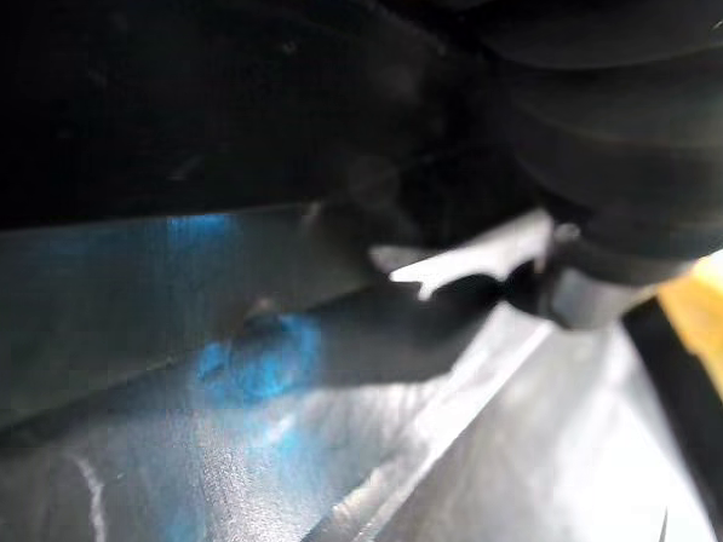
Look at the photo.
Question: Along the viewing direction, how far away is the point at column 571, row 169 (centimeters)? Leave out the unit.
Answer: 6.4

Question: From where this photo was taken, how far away is the point at column 252, row 419 (centimeters)? Leave out the unit.
Answer: 7.7

Question: distance from camera to the point at column 554, row 264 (centimeters)? Leave out the unit.
Answer: 7.8

Question: I need to know if the point at column 102, row 353 is closer than 20 cm to the camera. Write 1 for yes and 0 for no.
Answer: 1

Question: What depth does the camera see the point at column 131, row 336 at (centimeters)? Leave out the unit.
Answer: 7.4

